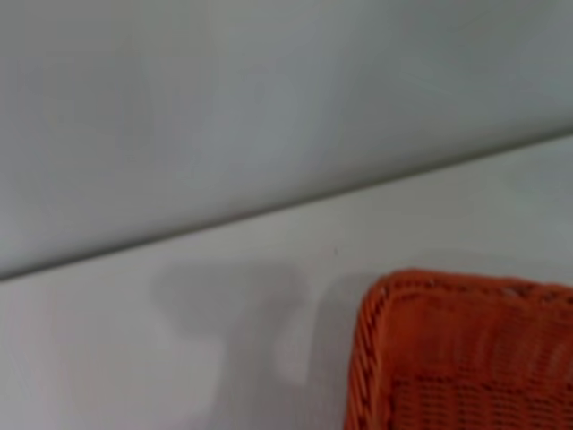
### what is distance of pixel (x=417, y=305) to the camera
Report lengths in centimeters. A rough figure will do. Write numbers in words.
thirty-two centimetres

### Pixel (x=345, y=380) is how far from the camera in centimeters? A rough figure will do. Write numbers in words.
thirty-seven centimetres

### Distance of pixel (x=237, y=346) from the lens in centimeters? A rough figure will do. Write numbers in words.
thirty-eight centimetres

